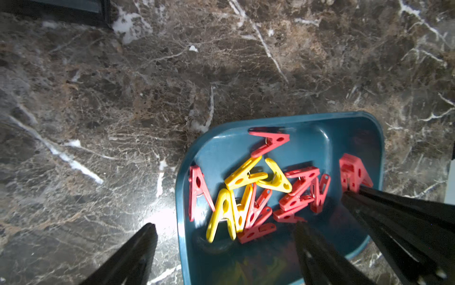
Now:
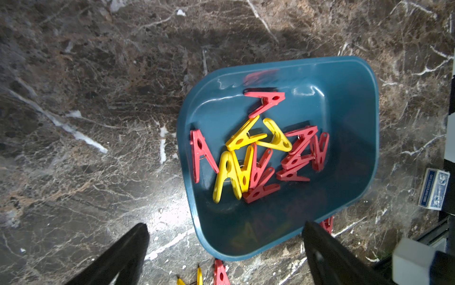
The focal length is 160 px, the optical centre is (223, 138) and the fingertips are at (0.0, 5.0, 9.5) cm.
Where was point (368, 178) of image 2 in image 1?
[366, 231]
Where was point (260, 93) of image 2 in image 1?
[265, 134]
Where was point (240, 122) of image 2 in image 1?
[242, 160]
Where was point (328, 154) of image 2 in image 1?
[328, 196]
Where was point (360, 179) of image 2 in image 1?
[358, 229]
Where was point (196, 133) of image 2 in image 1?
[196, 171]
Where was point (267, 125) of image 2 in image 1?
[268, 164]
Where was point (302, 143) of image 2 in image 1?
[303, 185]
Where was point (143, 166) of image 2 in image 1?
[138, 198]
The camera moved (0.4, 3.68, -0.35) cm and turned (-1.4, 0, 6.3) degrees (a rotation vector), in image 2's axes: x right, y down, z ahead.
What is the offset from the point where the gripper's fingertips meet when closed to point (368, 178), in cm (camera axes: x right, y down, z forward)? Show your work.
In image 1: (366, 231)
Lens distortion: small, but non-square pixels can throw off triangulation
Depth by eye ≈ 21.2 cm
Right of the camera ≈ 19.3 cm
Down from the camera ≈ 5.0 cm
From the fingertips = (right, down, depth) - fingertips = (19.3, 5.0, 21.2) - (0.0, 5.0, 9.5) = (19.3, 0.0, 11.7) cm
Is that point where the fingertips would close? no
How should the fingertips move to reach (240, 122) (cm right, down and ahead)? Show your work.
In image 1: (242, 160)
Lens distortion: small, but non-square pixels can throw off triangulation
Depth by eye ≈ 20.6 cm
Right of the camera ≈ 2.2 cm
Down from the camera ≈ -1.9 cm
From the fingertips = (right, down, depth) - fingertips = (2.2, -1.9, 20.6) - (0.0, 5.0, 9.5) = (2.2, -6.9, 11.1) cm
Is that point where the fingertips would close? no
